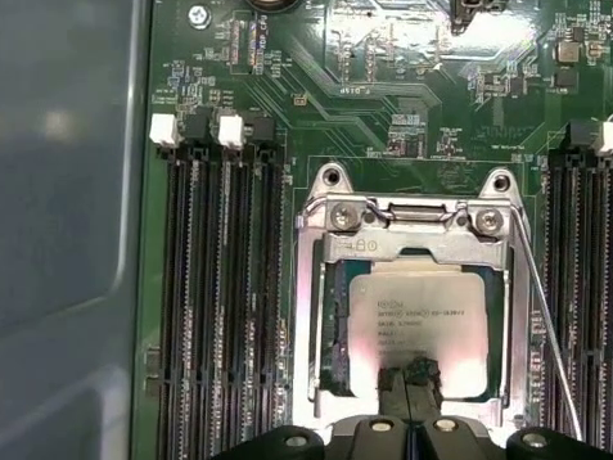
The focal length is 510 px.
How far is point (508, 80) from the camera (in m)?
0.170
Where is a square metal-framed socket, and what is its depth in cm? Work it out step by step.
Position in the image: (405, 276)
Edges: (296, 298), (528, 305)
Size in pixels = sqrt((528 - 296)^2 + (305 - 298)^2) = 232 px
Real size: about 7.6 cm
Distance = focal length * real size / size in pixels = 510 * 7.6 / 232 = 16.7 cm
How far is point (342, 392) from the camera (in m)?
0.155
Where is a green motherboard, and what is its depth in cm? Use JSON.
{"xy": [382, 77], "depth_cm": 17.0}
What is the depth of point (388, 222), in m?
0.163
